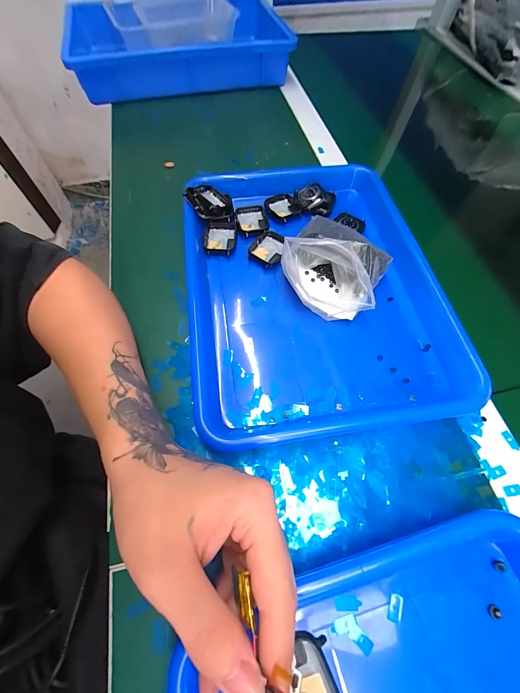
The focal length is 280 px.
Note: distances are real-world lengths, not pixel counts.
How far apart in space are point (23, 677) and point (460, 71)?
112.6 cm

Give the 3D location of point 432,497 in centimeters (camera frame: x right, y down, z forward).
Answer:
(13.8, 12.1, 22.8)

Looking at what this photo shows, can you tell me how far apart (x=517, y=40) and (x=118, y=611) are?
940mm

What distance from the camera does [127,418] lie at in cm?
17.7

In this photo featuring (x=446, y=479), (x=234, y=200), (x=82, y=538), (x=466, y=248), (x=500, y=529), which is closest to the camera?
(x=500, y=529)

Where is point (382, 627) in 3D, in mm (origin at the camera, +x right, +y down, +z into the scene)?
(80, 184, 186)

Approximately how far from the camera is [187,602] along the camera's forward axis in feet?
0.390

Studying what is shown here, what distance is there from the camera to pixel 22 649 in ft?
0.746

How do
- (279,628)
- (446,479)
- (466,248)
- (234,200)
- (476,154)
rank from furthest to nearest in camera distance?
1. (466,248)
2. (476,154)
3. (234,200)
4. (446,479)
5. (279,628)

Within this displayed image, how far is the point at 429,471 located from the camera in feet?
0.775

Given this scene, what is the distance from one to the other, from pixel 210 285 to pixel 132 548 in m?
0.249

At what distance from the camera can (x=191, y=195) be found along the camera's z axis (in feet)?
1.056

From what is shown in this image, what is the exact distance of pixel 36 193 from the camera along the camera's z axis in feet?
3.579

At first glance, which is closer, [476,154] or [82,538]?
[82,538]

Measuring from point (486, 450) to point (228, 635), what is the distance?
24.2cm

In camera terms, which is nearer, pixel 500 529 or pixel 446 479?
pixel 500 529

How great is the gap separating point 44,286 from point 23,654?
29.3cm

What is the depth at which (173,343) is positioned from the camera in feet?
0.936

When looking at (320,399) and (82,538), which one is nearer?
(320,399)

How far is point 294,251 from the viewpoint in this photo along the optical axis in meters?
0.293

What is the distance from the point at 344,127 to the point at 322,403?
0.778 meters

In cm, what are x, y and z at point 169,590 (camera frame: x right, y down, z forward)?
(-3.9, 10.5, 12.2)

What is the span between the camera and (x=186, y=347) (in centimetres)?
28.6
